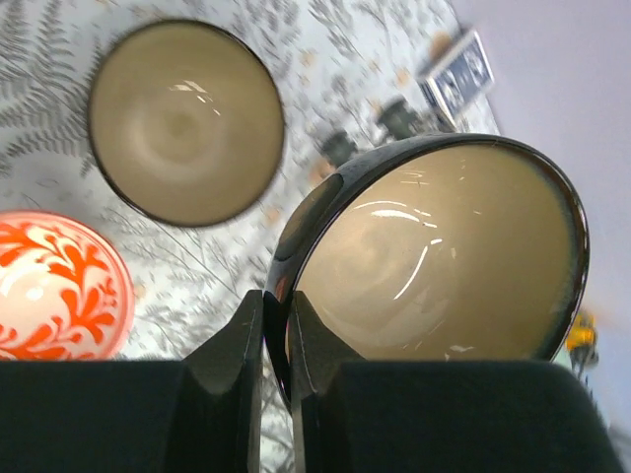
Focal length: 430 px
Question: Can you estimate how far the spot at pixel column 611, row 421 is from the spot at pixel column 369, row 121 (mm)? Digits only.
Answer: 890

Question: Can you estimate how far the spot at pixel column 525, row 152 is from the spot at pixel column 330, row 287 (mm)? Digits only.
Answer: 84

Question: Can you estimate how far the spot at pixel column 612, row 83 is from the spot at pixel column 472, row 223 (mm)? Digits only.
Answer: 366

